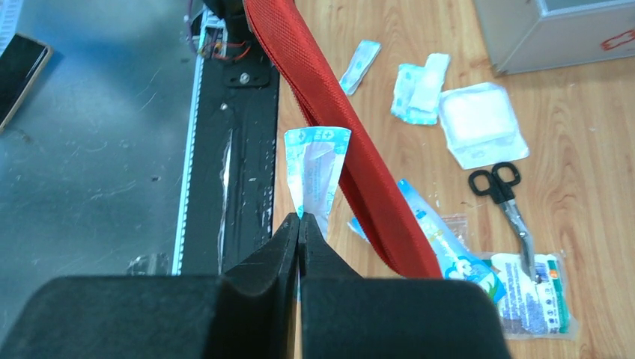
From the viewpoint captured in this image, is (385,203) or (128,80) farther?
(128,80)

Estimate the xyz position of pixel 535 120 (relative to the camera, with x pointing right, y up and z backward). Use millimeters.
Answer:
(289, 75, -417)

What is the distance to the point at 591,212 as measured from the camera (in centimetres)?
38.4

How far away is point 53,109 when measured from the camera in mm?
501

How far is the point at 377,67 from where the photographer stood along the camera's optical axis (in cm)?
46.1

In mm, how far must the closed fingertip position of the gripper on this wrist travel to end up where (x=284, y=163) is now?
298

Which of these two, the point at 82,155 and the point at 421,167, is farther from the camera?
the point at 82,155

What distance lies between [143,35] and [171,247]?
1.136 ft

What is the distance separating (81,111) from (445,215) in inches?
21.69

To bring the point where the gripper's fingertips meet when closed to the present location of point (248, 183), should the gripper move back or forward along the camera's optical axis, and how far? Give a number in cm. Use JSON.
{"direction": "forward", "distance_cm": 29.0}

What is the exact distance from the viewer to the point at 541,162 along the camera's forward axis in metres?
0.404

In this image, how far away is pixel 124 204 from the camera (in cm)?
45.1

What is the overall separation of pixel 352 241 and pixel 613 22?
1.228ft

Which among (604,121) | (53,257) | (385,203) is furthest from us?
(53,257)

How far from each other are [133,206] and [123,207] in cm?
1.5

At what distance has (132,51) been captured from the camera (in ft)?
1.676

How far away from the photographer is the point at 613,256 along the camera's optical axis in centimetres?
37.0

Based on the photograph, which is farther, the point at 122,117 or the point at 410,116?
the point at 122,117

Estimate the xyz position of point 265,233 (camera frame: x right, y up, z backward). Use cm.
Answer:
(-6.4, -7.3, -42.2)

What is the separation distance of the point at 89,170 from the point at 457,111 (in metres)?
0.524

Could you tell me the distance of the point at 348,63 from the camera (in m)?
0.466

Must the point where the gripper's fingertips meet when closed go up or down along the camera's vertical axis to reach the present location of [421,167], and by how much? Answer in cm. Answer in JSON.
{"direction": "up", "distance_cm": 3.3}

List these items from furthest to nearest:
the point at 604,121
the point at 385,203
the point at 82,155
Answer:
the point at 82,155
the point at 604,121
the point at 385,203

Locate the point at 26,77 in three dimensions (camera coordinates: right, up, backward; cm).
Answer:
(-46.1, 16.1, -51.1)

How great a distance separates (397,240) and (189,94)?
42.1cm

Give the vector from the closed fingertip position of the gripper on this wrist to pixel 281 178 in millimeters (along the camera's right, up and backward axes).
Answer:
(-39, 19, -288)

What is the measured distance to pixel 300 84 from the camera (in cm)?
15.0
